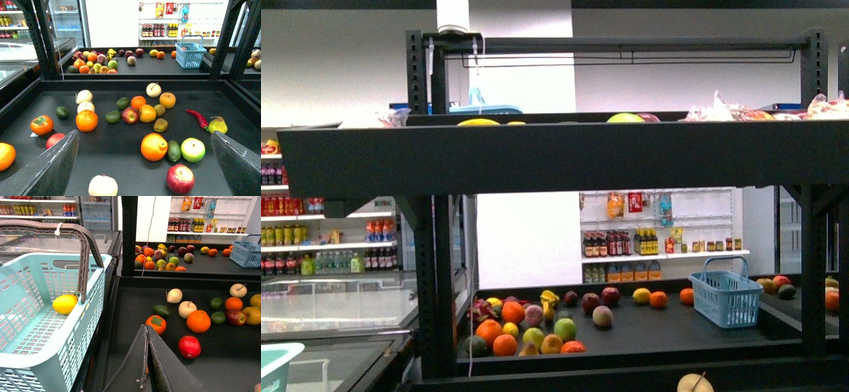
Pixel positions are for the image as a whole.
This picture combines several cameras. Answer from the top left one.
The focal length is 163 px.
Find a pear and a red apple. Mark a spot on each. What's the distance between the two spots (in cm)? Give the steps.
Pear: pixel (218, 125), depth: about 68.2 cm
Red apple: pixel (180, 179), depth: about 46.6 cm
Gap in the image plane: about 25.8 cm
Depth gap = 68.2 - 46.6 = 21.6 cm
Total distance = sqrt(gap in the image plane^2 + depth gap^2) = sqrt(25.8^2 + 21.6^2) = 33.6 cm
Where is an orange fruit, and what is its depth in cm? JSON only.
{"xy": [154, 146], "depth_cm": 55.4}
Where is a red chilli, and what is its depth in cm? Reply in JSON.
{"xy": [201, 120], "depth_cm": 75.4}
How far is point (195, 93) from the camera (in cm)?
101.6
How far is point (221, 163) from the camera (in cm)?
9.0
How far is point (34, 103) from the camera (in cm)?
93.7
